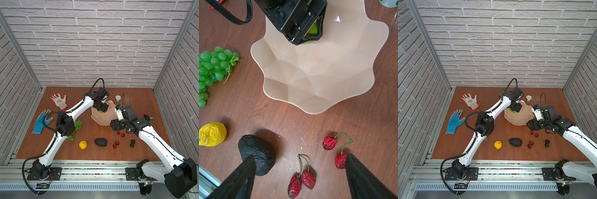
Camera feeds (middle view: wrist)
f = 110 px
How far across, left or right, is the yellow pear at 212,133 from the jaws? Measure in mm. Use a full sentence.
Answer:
Seen from the wrist camera, the yellow pear at 212,133 is offset from the fingertips by 202 millimetres left.
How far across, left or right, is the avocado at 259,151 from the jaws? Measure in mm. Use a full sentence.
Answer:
Seen from the wrist camera, the avocado at 259,151 is offset from the fingertips by 78 millimetres left.
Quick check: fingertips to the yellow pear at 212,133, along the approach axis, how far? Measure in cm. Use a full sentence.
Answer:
The fingertips would come level with the yellow pear at 212,133 after a forward move of 13.5 centimetres.
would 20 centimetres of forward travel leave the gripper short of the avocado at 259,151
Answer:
no
